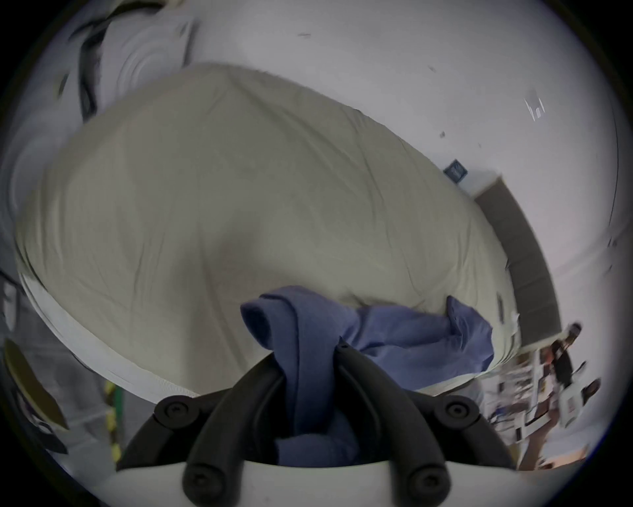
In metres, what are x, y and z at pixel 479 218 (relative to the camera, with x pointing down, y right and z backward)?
(-0.192, 0.872, -0.743)

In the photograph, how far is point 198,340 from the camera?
7.63 inches

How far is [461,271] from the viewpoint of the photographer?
0.44 metres

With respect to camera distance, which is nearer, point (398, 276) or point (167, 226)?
point (167, 226)

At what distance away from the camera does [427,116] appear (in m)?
0.81

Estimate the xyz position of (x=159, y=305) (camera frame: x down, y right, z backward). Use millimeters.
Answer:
(70, -216, -192)

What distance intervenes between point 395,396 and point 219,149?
0.51 meters

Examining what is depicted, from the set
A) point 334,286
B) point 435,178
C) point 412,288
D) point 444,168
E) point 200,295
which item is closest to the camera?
point 200,295

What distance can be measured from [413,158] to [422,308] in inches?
30.88

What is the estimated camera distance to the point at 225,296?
9.21 inches

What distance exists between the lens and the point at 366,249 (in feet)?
1.16

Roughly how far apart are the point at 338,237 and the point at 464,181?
149.9 centimetres

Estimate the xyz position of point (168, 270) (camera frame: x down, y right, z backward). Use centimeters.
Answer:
(2.3, -21.8, -21.9)

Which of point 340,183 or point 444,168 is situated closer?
point 340,183

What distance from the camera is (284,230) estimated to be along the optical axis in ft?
1.03

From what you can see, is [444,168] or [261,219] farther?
[444,168]

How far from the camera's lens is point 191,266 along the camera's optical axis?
9.25 inches

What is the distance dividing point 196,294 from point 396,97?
1242 mm

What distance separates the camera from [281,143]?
45.0cm

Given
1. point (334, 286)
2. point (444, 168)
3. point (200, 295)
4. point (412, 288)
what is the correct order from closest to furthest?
point (200, 295)
point (334, 286)
point (412, 288)
point (444, 168)

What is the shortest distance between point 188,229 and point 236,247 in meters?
0.09

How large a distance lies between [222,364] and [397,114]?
4.276 ft

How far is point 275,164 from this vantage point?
396 millimetres
